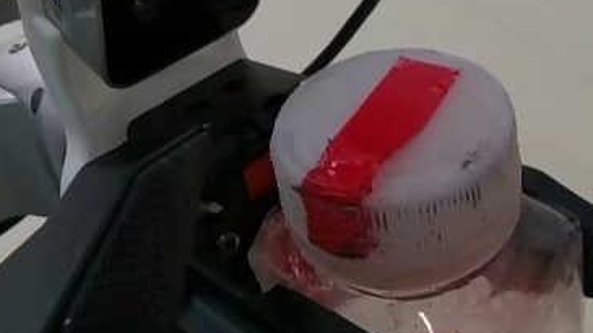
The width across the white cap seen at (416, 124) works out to 3.8 cm.
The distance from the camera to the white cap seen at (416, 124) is 9.9 cm.
